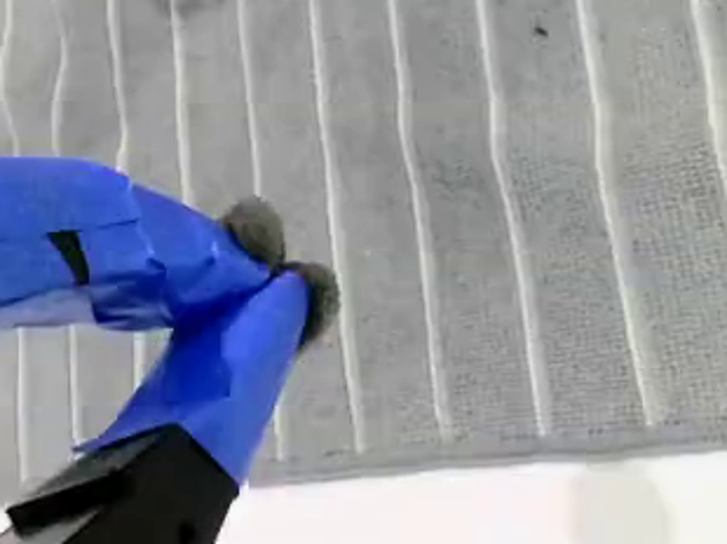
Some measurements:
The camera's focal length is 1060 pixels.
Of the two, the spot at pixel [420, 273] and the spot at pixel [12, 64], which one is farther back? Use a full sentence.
When the spot at pixel [420, 273] and the spot at pixel [12, 64] are compared by camera distance, the farther is the spot at pixel [12, 64].
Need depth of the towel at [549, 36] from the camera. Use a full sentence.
The towel at [549, 36] is at a depth of 24.3 cm.
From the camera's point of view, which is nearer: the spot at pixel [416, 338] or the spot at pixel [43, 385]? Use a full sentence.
Out of the spot at pixel [416, 338] and the spot at pixel [43, 385], closest to the camera is the spot at pixel [416, 338].
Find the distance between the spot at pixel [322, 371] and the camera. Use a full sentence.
Relative to the camera, the spot at pixel [322, 371] sits at a depth of 27.4 cm.
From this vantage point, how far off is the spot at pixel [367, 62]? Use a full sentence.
The z-distance from the camera to the spot at pixel [367, 62] is 27.3 cm.
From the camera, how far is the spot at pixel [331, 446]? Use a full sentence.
The distance from the camera to the spot at pixel [331, 446] is 27.1 cm.
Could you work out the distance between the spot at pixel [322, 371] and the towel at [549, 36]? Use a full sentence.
The spot at pixel [322, 371] and the towel at [549, 36] sit about 10.2 cm from each other.
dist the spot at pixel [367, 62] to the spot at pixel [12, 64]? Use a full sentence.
Measured in 3D, the distance from the spot at pixel [367, 62] to the spot at pixel [12, 64] is 15.5 cm.
